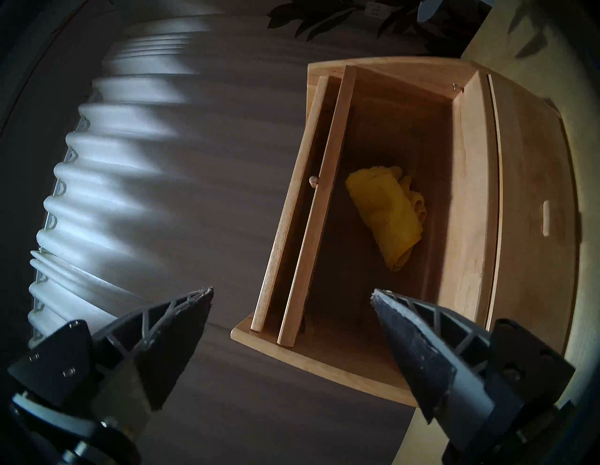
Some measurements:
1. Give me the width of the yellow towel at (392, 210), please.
3.8 in
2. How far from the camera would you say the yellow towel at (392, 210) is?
13.4 in
